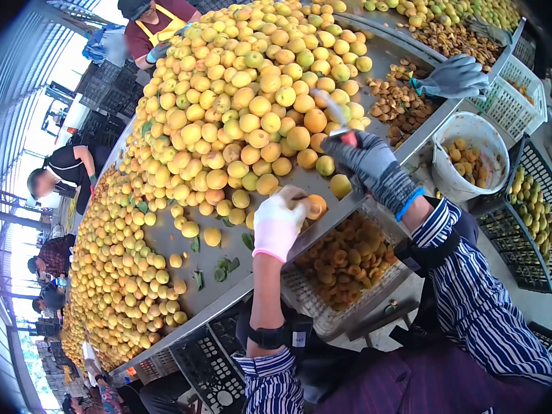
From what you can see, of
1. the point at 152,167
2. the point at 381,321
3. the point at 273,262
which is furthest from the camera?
the point at 381,321

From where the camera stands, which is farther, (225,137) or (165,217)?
(165,217)

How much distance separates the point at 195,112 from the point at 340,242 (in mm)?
588

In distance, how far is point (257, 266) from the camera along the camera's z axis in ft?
0.993

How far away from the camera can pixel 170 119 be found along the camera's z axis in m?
0.459

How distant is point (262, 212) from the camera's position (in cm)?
32.3

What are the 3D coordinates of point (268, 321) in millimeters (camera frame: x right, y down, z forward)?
(-11, 170, 283)

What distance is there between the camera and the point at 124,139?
883 mm

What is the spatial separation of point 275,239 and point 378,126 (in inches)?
13.28

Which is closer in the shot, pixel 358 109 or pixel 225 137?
pixel 358 109

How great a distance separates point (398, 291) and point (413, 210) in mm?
606

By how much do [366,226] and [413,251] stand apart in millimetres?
409

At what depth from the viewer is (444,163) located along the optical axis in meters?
0.471

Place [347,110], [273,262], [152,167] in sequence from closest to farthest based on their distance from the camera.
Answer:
[273,262] → [347,110] → [152,167]

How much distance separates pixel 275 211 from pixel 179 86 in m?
0.448

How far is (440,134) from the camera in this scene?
490 mm

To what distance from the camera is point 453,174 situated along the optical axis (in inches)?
17.51

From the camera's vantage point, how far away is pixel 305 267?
76.7cm

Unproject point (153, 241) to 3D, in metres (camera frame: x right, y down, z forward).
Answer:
(-0.427, 0.118, 0.644)

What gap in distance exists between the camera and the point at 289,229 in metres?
0.307

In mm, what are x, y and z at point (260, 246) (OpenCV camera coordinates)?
(-22, 57, 303)

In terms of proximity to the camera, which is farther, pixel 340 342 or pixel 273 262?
pixel 340 342

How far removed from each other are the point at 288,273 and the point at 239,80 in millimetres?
572
